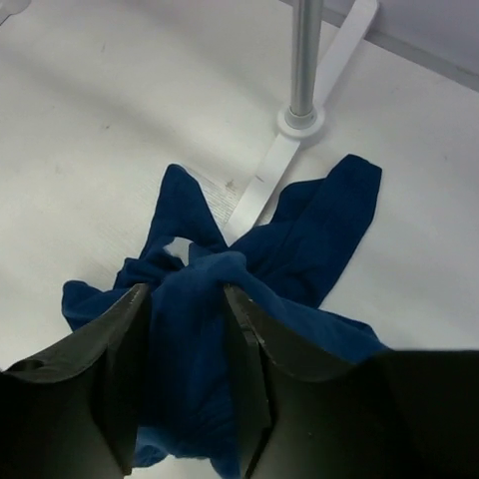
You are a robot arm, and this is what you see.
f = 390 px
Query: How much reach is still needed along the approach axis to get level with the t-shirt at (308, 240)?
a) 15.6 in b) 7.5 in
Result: b
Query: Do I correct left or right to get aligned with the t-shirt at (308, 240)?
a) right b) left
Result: a
